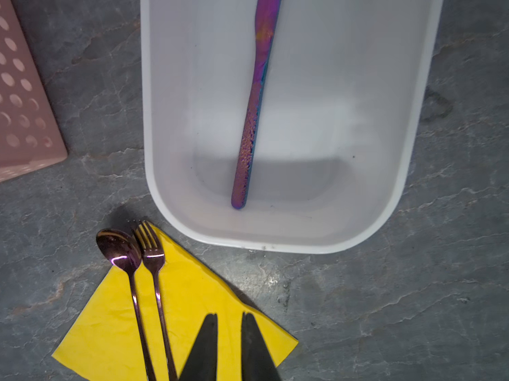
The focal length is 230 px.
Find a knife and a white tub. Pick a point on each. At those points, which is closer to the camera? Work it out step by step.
Knife: pixel (253, 116), depth ≈ 19.5 cm
White tub: pixel (251, 243), depth ≈ 15.7 cm
Compare the depths: 15.7 < 19.5
Closer: white tub
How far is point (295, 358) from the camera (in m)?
0.248
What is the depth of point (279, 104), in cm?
19.6
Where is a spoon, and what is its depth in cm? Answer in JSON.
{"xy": [119, 246], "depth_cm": 21.7}
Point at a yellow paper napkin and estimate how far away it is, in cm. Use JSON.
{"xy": [199, 300], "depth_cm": 24.0}
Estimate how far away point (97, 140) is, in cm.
21.8
